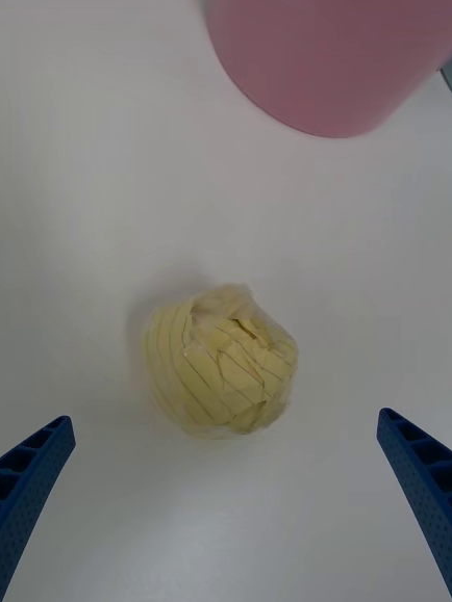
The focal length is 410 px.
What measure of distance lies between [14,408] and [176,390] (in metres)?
0.072

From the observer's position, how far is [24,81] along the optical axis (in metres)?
0.220

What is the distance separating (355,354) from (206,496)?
11.2 centimetres

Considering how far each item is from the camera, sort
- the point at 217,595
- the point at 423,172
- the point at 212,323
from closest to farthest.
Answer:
the point at 212,323
the point at 217,595
the point at 423,172

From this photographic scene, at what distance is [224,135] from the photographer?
248mm

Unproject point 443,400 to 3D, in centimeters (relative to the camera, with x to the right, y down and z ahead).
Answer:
(13.1, 6.0, 24.3)

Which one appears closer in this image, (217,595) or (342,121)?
(217,595)

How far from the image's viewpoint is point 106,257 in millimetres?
205

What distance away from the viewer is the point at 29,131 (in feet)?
0.699

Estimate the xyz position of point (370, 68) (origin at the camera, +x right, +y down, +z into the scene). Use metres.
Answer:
(0.076, -0.123, 0.216)

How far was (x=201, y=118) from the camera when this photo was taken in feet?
0.809

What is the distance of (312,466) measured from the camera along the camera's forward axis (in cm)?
20.7

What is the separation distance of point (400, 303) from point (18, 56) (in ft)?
0.852

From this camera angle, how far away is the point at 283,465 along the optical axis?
0.662ft

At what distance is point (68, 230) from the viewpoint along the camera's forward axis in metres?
0.204

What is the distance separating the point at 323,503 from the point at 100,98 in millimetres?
248

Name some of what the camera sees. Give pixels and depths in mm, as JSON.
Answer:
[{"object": "paper ball", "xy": [221, 358], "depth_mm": 152}]

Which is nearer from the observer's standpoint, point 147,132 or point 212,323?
point 212,323
